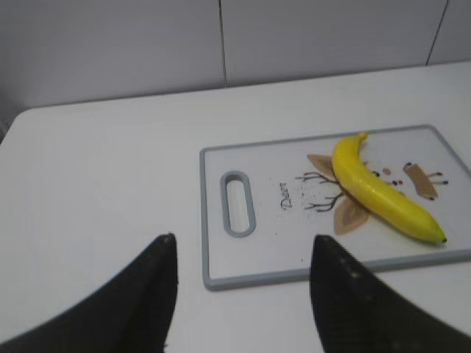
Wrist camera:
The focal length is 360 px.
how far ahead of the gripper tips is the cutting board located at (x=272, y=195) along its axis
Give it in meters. 0.338m
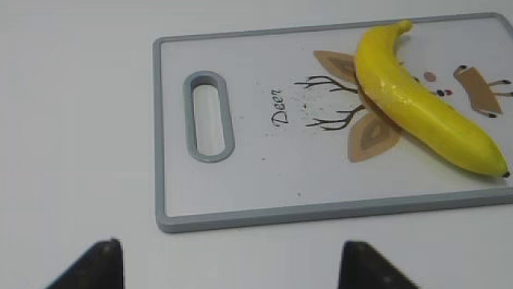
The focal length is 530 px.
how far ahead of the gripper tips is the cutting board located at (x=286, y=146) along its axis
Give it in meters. 0.321m
